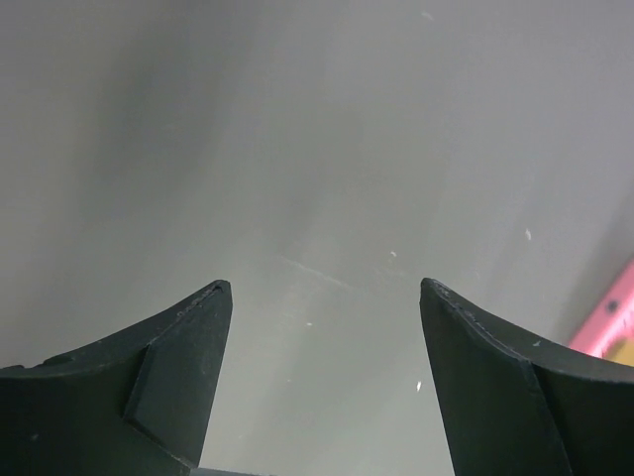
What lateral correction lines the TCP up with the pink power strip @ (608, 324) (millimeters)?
That's 321 millimeters to the right.
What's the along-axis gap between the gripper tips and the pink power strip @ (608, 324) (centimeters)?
Roughly 12.6 centimeters.
